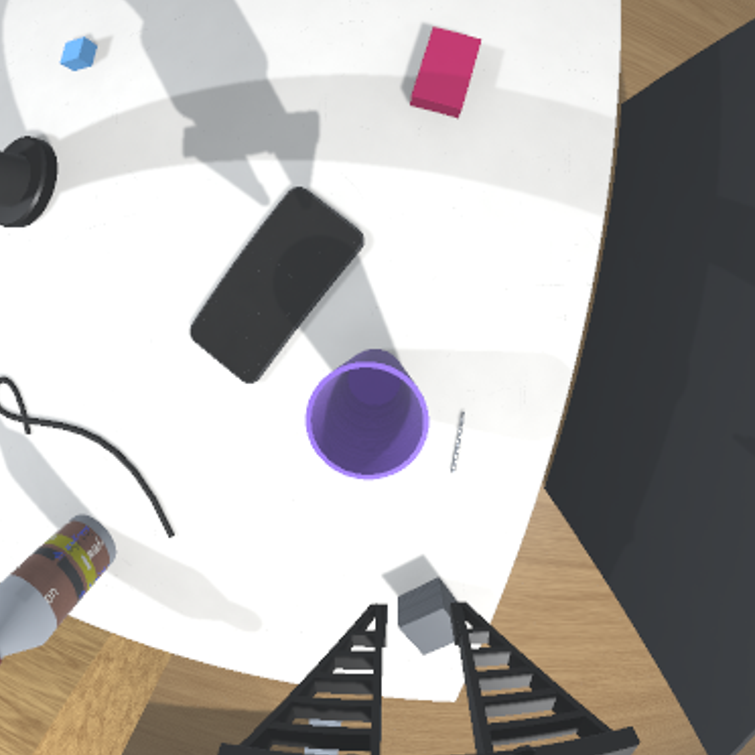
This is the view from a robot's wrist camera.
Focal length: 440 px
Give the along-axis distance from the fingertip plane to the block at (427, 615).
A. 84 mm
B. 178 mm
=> B
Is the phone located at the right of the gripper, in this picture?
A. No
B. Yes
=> A
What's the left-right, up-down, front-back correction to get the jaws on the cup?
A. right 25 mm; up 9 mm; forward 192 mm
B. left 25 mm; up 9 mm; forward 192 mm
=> B
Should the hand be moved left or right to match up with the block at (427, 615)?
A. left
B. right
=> B
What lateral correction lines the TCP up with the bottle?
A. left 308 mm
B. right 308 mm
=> A
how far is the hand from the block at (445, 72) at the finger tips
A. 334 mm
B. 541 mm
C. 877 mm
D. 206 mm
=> A
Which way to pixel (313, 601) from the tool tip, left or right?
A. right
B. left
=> B
